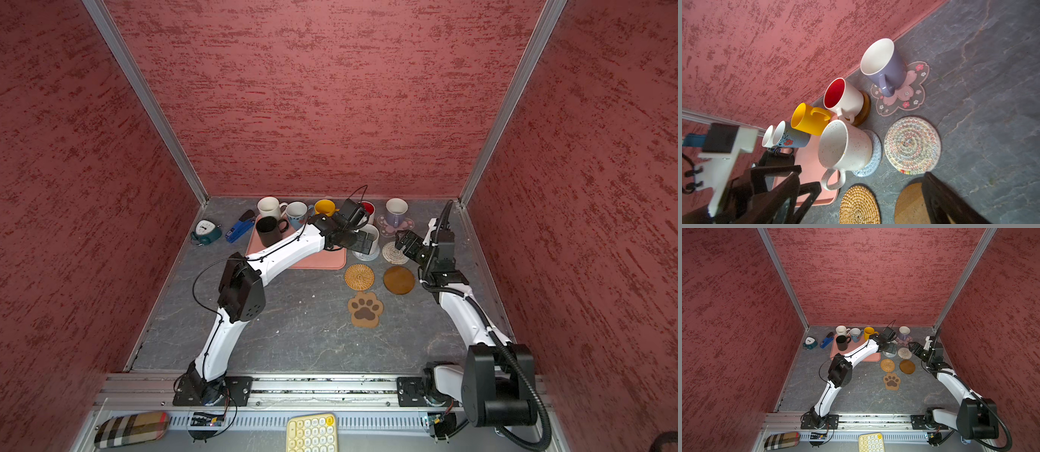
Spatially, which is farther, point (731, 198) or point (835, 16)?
point (835, 16)

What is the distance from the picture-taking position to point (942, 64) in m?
0.271

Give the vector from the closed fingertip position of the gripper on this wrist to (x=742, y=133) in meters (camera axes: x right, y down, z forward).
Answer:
(-0.145, -0.022, 0.063)

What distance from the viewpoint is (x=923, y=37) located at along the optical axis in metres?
0.326

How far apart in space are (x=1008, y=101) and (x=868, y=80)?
0.296m

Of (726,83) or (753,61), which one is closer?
(753,61)

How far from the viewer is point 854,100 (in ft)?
1.069

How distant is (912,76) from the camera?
30.1 centimetres

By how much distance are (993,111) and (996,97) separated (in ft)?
0.073

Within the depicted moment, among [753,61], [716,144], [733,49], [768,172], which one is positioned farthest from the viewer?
[753,61]

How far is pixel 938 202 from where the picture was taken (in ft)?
0.245

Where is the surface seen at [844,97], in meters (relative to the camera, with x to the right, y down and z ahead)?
(-0.034, -0.024, 0.302)

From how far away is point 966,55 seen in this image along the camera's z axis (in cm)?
24.6

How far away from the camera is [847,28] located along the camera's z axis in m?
0.376

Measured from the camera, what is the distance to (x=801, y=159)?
476 millimetres

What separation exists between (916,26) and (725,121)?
3.208 ft

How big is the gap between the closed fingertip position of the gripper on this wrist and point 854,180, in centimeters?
23.8

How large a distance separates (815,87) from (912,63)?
1.349 ft

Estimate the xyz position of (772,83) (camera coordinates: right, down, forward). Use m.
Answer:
(-0.351, -0.096, 0.512)

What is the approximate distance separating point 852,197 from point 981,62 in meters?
0.362

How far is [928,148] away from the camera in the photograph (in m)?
0.226

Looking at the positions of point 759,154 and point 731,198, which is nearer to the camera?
point 731,198

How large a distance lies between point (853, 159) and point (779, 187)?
0.170 metres

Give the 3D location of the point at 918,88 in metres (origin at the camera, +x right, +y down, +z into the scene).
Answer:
(0.132, -0.042, 0.282)

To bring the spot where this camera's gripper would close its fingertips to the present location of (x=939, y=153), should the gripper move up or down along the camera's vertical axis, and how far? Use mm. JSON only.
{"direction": "down", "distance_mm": 20}

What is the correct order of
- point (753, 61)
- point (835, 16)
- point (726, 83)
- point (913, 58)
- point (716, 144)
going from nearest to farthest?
point (716, 144), point (913, 58), point (835, 16), point (753, 61), point (726, 83)

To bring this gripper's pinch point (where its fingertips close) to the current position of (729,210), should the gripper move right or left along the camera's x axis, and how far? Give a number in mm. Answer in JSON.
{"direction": "left", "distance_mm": 138}
